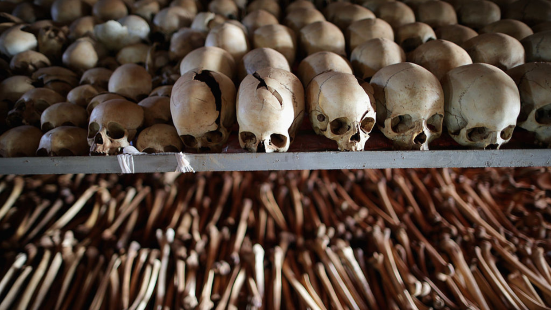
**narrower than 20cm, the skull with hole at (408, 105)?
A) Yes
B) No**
A

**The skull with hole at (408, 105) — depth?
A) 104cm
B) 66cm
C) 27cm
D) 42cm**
B

